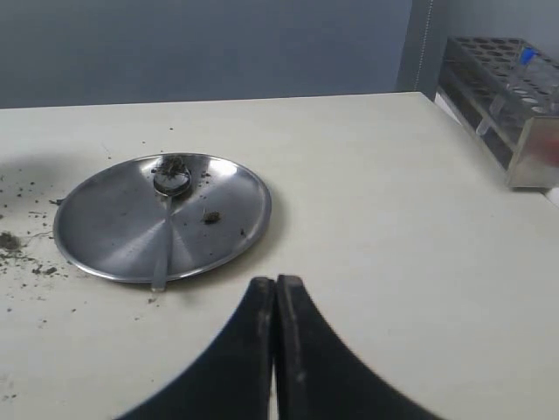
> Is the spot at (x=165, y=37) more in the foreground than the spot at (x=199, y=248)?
nope
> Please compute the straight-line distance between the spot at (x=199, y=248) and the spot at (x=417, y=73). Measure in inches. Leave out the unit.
29.4
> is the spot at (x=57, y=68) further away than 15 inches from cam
yep
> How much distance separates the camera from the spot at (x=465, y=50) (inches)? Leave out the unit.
23.6
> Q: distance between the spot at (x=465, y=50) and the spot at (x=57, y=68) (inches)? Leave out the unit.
28.3
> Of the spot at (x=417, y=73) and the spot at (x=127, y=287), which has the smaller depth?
spot at (x=127, y=287)
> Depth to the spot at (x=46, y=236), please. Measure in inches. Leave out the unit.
16.2
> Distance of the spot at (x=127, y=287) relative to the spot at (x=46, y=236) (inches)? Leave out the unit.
4.4
